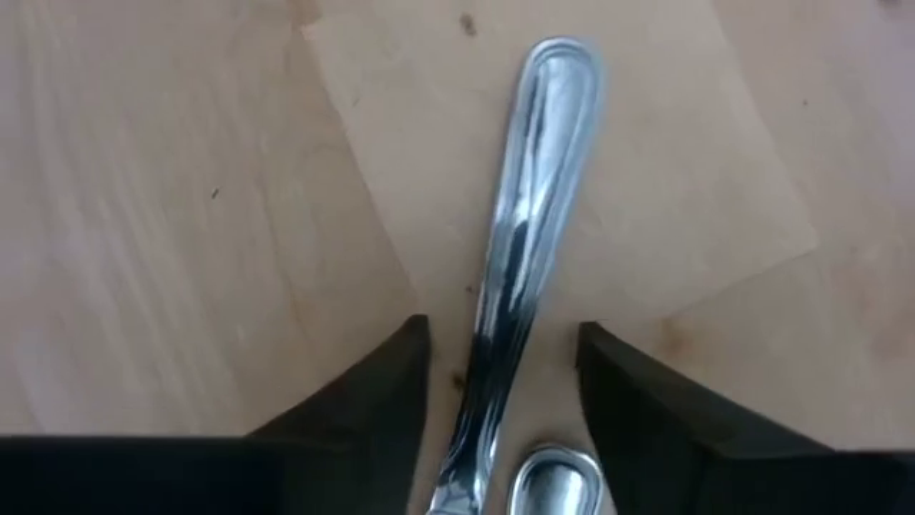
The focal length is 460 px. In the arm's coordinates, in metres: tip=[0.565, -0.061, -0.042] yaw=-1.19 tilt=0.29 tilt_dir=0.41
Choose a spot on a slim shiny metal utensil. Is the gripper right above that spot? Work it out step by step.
Slim shiny metal utensil: at (561, 85)
Where the gripper would land: (503, 337)
Offset right in the image ≈ 0.014 m
Offset up in the image ≈ 0.058 m
Image right, in the arm's axes = (cos(yaw), sin(yaw)) = (cos(-1.19), sin(-1.19)) = (0.372, -0.928)
Image up, in the arm's axes = (-sin(yaw), cos(yaw)) = (0.928, 0.372)
Move = offset right × image right + offset up × image up = 0.014 × (0.372, -0.928) + 0.058 × (0.928, 0.372) = (0.059, 0.009) m
Target = tip + move = (0.565, -0.061) + (0.059, 0.009) = (0.624, -0.052) m
Distance to move = √(0.059² + 0.009²) = 0.060 m
Lined up (within 0.02 m)? 0.060 ≥ 0.02, so no
